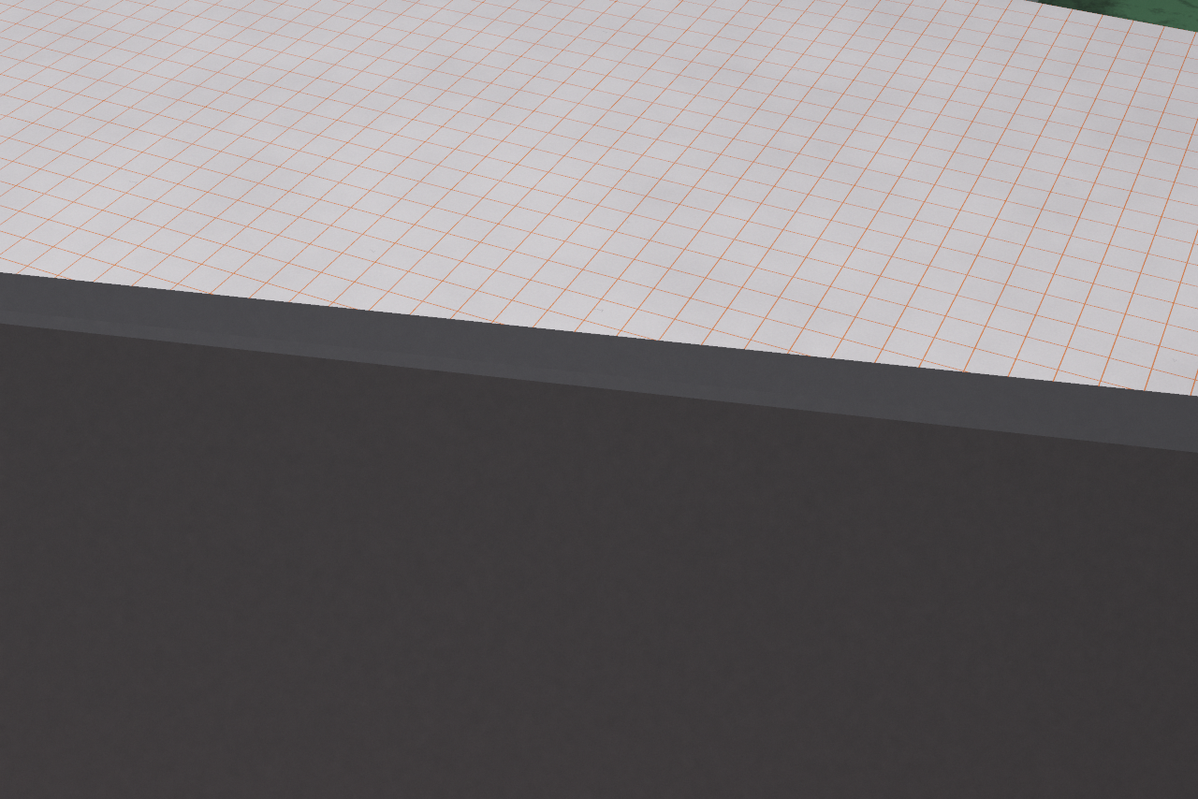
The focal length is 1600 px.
the surface at column 1010, row 584 observed depth (cm) ... 17.5
range to the surface at column 824, row 246 (cm) ... 58.9
the surface at column 62, row 692 distance to camera (cm) ... 22.6
the surface at column 1043, row 254 camera range (cm) ... 58.5
the surface at column 69, row 702/the surface at column 840, row 36 closer to camera ... surface at column 69, row 702
the surface at column 136, row 428 camera depth (cm) ... 18.2
the surface at column 62, row 692 / the surface at column 69, row 702 distance (cm) ... 0.2
